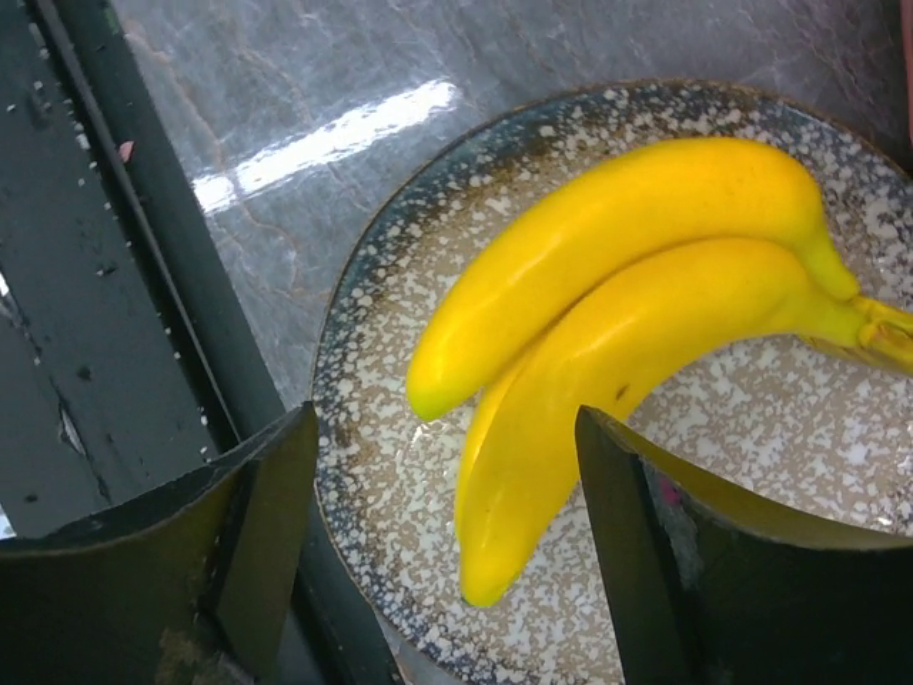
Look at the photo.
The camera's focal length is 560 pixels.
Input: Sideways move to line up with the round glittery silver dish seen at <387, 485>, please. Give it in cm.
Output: left: 2.7 cm
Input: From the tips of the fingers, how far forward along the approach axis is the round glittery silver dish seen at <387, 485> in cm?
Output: 3.2 cm
